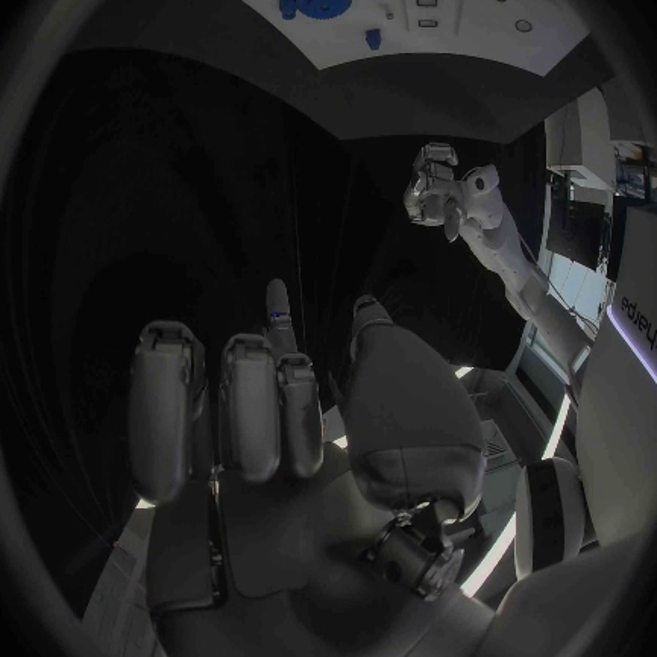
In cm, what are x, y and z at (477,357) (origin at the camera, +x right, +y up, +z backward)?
(105.1, -16.3, -121.2)

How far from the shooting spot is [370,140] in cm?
58.5

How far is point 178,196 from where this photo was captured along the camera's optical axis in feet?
1.566

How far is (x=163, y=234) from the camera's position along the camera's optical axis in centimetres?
49.1

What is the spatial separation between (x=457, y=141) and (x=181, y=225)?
96.6cm

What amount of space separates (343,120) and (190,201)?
51.2cm

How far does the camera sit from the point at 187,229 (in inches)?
21.10

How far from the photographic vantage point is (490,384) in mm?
2517

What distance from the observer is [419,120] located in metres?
0.429

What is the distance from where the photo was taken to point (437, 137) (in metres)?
0.520

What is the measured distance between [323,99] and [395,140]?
32.6cm

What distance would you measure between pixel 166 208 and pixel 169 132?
7.50 inches

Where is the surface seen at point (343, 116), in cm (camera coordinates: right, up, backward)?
(4.6, 47.0, -44.4)

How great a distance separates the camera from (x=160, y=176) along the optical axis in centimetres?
41.5

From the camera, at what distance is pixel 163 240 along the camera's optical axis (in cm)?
49.9

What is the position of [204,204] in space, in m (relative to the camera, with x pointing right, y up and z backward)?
(-0.402, 0.325, -0.537)
